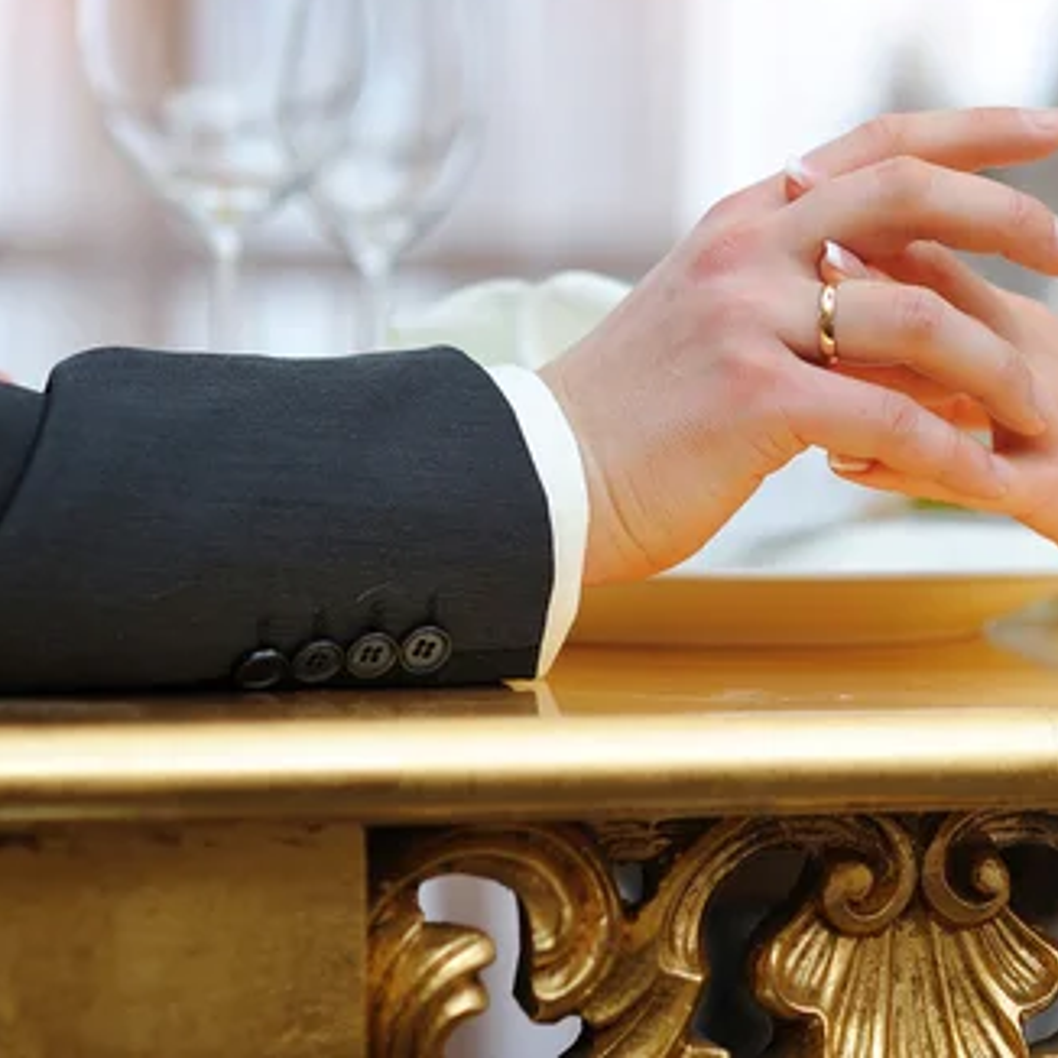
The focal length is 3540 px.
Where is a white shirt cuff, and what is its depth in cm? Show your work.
Position in the image: (556, 494)
Edge pixels: (530, 371), (550, 666)
Apparent span = √((550 - 530)² + (666 - 371)²) = 296 px
Actual span ≈ 8.0 cm
Distance from the camera = focal length × actual span / apparent span = 3540 × 8.0 / 296 = 95.7 cm
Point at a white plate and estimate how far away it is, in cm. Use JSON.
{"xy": [838, 585], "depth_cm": 104.7}
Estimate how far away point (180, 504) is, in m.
0.90
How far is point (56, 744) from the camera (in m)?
0.83
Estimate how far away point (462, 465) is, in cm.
93.3
